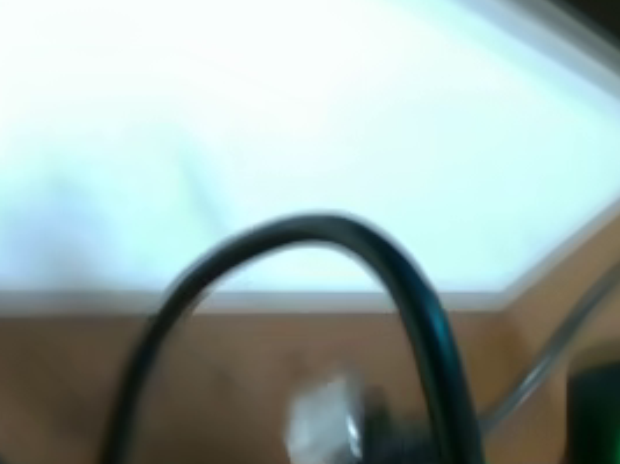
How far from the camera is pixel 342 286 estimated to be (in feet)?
2.767

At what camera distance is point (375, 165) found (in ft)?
2.152

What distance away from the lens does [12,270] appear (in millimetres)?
581

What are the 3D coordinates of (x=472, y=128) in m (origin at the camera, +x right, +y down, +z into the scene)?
(0.147, -0.094, 0.672)

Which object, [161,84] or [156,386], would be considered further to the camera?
[156,386]

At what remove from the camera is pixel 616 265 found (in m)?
0.978

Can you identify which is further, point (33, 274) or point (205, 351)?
point (205, 351)

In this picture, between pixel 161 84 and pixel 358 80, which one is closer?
pixel 161 84

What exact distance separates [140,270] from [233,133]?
16.4 centimetres

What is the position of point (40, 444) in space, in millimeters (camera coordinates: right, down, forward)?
(-172, 141, 545)

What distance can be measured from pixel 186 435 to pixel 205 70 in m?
0.290

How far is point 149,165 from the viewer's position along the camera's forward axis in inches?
21.27

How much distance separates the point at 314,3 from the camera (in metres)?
0.468

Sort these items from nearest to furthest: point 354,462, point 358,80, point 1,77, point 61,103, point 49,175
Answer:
point 354,462 < point 1,77 < point 61,103 < point 49,175 < point 358,80

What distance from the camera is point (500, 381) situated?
0.959m

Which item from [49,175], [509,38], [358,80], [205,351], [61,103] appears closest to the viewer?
[61,103]

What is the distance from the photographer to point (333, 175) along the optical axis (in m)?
0.643

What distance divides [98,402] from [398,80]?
1.053 ft

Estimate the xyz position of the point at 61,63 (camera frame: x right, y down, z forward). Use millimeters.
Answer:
(-127, -89, 439)

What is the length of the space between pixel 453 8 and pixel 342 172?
0.175m

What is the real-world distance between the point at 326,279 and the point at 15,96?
42.0 cm

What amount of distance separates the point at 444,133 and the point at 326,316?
26.0 centimetres

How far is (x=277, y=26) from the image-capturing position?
0.473 m
